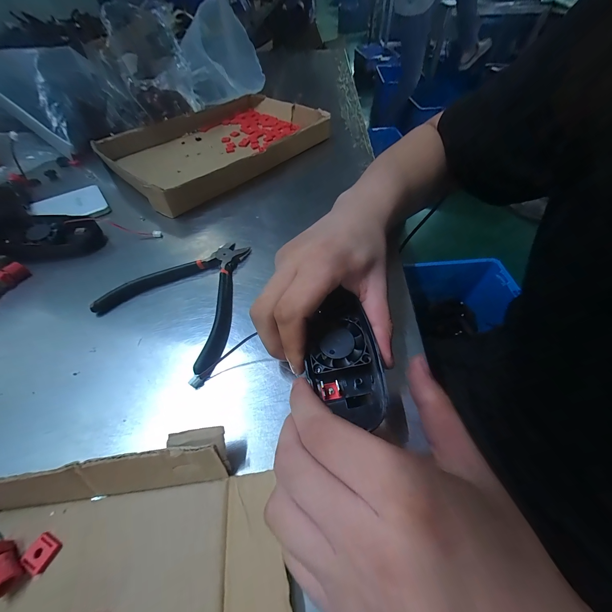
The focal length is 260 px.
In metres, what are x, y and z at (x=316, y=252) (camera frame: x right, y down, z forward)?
(0.007, -0.035, 0.173)

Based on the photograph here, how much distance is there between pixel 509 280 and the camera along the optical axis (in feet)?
2.984

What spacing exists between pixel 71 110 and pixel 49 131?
0.049 m

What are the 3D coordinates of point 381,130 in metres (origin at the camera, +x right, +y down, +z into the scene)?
(0.513, -1.192, 1.794)

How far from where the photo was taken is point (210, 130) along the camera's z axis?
496 mm

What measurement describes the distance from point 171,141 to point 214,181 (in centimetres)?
21.7

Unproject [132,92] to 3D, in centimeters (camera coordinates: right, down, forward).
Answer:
(-29.2, -35.9, 44.5)

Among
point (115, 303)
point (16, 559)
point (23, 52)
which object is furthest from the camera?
point (23, 52)

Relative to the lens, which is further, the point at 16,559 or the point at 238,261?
the point at 238,261

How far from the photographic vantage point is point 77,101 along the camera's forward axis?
1.433ft

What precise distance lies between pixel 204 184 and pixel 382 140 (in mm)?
1892

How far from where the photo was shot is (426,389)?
15.2 cm

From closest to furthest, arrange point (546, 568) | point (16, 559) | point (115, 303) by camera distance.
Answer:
point (546, 568), point (16, 559), point (115, 303)

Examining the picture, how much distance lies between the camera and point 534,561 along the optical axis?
0.104m

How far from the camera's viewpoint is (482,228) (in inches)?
63.24

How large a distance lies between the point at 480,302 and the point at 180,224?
3.589ft

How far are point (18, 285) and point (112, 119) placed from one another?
364 mm

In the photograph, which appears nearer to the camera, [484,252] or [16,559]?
[16,559]

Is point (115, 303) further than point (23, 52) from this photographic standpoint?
No

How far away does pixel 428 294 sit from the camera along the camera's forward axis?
1.125m

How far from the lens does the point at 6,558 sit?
0.445 ft

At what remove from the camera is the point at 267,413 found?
7.37 inches

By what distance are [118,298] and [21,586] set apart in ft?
0.626
